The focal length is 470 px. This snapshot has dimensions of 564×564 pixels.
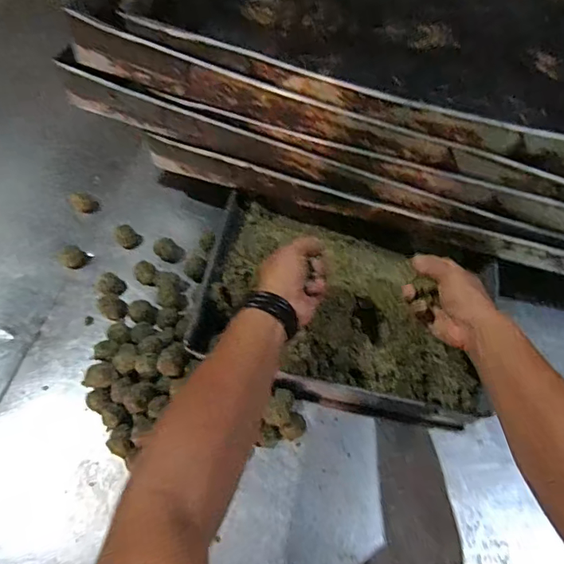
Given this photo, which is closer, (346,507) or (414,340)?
(346,507)

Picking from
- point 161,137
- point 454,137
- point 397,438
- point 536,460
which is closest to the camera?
point 536,460

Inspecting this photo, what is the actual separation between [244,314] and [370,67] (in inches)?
14.08

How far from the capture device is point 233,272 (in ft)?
2.058

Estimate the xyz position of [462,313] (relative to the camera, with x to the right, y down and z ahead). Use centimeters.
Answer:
(18.6, 3.2, 48.8)

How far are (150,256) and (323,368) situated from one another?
0.300 m

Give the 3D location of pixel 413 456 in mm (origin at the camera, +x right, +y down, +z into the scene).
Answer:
(154, 205, 555)

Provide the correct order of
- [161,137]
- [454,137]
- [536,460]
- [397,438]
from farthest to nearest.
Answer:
1. [161,137]
2. [397,438]
3. [454,137]
4. [536,460]

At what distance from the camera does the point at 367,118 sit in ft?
1.644

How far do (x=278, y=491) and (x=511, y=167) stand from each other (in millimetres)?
437

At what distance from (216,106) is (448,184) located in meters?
0.284

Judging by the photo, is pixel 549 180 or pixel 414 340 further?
pixel 414 340

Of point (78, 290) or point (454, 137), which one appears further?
point (78, 290)

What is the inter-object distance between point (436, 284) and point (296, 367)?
0.618 feet

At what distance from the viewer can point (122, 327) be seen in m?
0.610

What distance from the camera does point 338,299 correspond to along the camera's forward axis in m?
0.621

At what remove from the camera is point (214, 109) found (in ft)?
1.829

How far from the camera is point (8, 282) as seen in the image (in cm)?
65.4

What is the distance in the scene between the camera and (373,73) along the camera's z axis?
576 mm

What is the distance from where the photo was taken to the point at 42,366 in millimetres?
594

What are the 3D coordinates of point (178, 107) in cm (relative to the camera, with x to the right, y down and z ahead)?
(-12.5, -21.1, 57.4)

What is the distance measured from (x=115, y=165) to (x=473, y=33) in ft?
1.876

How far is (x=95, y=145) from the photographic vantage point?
0.809 metres
